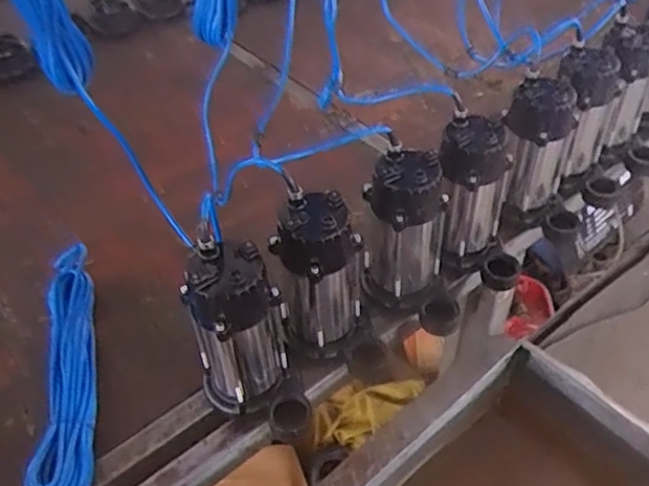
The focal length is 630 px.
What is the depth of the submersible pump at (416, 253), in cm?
86.9
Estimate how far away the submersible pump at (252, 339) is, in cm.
76.3
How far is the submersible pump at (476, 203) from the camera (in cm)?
94.2
